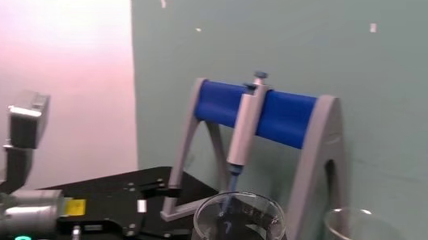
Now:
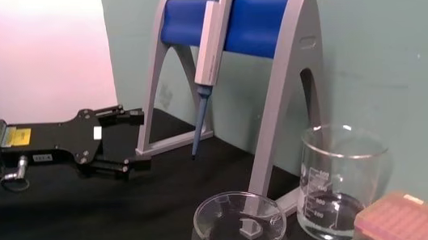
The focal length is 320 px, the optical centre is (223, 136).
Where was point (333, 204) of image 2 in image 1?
out of view
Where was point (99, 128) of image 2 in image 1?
[142, 202]
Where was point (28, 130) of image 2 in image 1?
[82, 201]
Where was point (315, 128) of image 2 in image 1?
[336, 210]
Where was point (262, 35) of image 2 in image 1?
[291, 127]
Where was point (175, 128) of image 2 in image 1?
[198, 190]
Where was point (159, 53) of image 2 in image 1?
[192, 126]
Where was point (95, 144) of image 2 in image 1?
[139, 217]
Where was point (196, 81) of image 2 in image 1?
[229, 160]
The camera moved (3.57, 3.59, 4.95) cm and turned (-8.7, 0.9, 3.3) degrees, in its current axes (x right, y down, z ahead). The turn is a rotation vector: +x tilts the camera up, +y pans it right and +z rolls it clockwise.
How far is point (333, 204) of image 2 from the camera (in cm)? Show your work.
Same point in image 1: out of view, so can't triangulate
Depth ≈ 35.2 cm
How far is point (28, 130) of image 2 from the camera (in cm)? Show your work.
Same point in image 1: (82, 201)
Lens distortion: small
Without the rotation = (82, 201) rotated by (8.7, -0.9, -3.3) degrees = (82, 160)
Shift in x = 82 - 28 = 54 px
Pixels from centre = 82 - 223 = -141 px
Depth = (focal length × move right - pixels from centre × move ahead) / shift = (320 × 3.57 - (-141) × 4.95) / 54 = (1142.4 - (-697.95)) / 54 = 1840.35 / 54 = 34.1 cm
